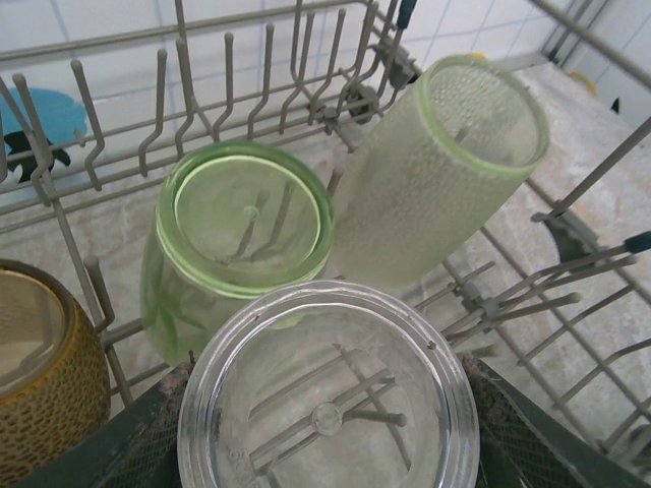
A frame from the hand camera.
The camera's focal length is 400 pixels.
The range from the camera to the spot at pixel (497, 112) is 16cm.
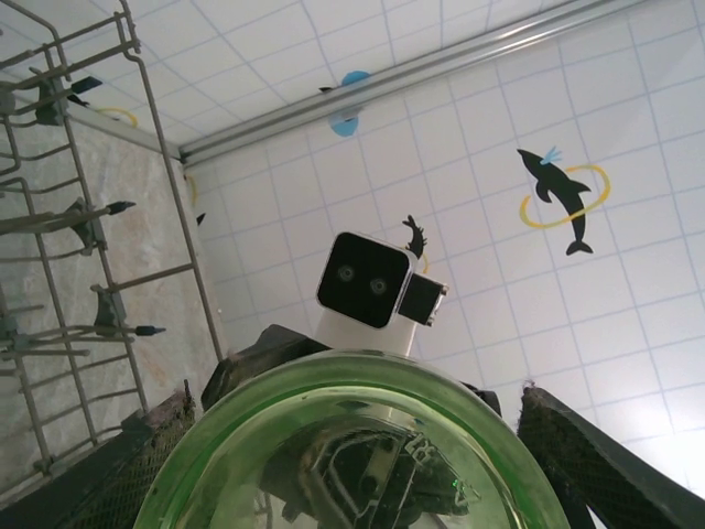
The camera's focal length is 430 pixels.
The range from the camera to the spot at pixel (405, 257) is 21cm.
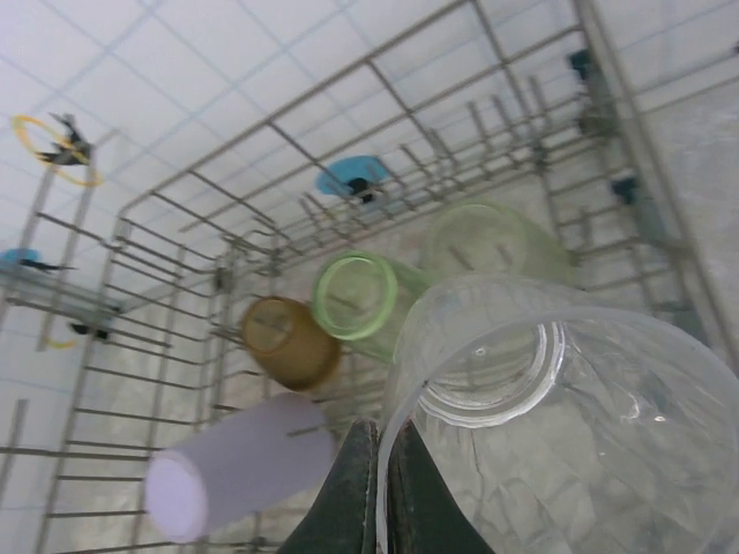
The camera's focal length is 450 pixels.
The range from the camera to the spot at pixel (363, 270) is 31cm.
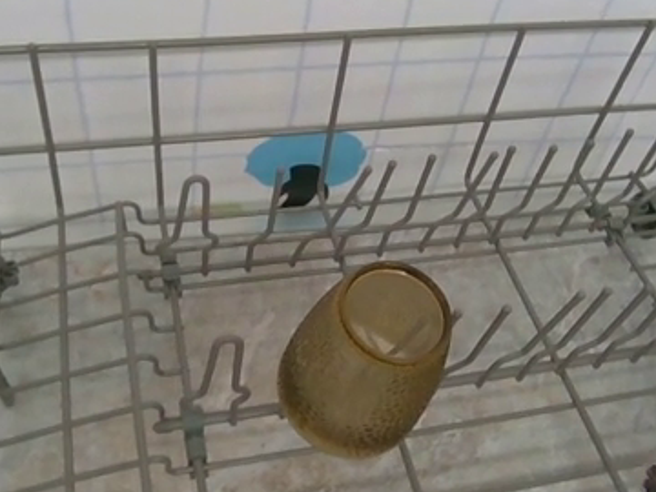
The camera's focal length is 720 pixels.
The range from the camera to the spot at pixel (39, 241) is 49cm.
